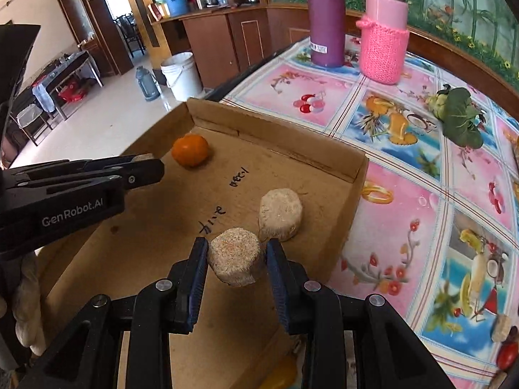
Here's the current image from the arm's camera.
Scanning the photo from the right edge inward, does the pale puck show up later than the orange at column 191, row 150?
no

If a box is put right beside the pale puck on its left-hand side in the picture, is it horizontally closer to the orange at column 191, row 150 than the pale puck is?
yes

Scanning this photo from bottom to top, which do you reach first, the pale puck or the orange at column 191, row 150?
the pale puck

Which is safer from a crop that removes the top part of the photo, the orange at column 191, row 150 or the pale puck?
the pale puck

